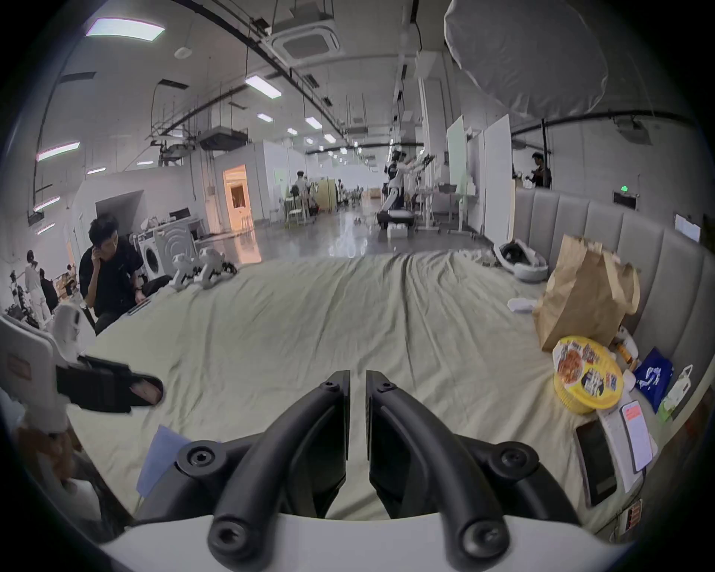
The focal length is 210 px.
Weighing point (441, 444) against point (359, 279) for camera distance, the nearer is point (441, 444).
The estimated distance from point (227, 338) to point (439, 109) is 22 ft.
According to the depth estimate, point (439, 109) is 13 ft from the camera.
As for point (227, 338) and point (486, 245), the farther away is point (486, 245).
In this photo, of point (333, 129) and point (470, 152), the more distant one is point (333, 129).
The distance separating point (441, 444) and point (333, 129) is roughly 26 ft.
